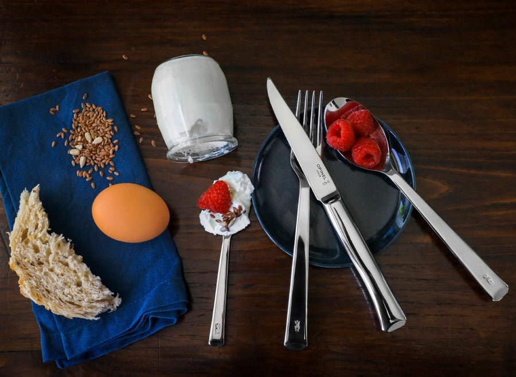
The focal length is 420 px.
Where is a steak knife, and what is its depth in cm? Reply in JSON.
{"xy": [337, 213], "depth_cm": 33.1}
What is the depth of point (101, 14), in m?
0.402
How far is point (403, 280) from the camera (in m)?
0.345
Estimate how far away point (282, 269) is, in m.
0.350
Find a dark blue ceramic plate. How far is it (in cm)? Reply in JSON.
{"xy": [352, 189], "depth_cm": 35.1}
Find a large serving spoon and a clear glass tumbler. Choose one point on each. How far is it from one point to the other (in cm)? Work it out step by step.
Large serving spoon: at (423, 207), depth ≈ 33.2 cm
Clear glass tumbler: at (192, 108), depth ≈ 32.3 cm
Difference in the image plane ≈ 19.5 cm
Depth difference = 33.2 − 32.3 = 0.9 cm
Straight-line distance = √(difference in the image plane² + depth difference²) = √(19.5² + 0.9²) = 19.5 cm
